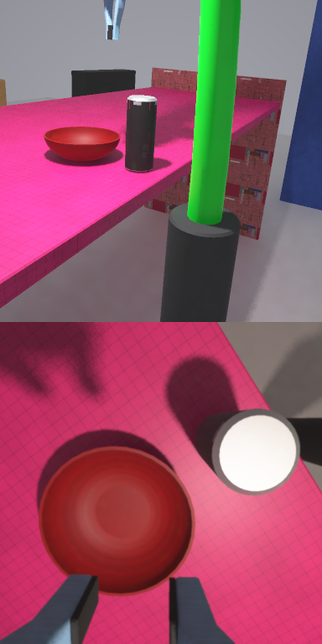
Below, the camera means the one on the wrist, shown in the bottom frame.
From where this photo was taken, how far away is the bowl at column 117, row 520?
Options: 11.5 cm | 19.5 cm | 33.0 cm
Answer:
33.0 cm
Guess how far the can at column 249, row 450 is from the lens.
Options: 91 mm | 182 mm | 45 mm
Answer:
182 mm
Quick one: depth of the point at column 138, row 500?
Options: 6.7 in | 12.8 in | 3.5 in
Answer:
12.8 in
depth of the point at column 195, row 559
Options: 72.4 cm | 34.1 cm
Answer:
34.1 cm
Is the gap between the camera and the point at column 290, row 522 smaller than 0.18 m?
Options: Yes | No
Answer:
No
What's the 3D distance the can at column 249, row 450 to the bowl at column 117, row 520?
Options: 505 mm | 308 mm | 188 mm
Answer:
188 mm
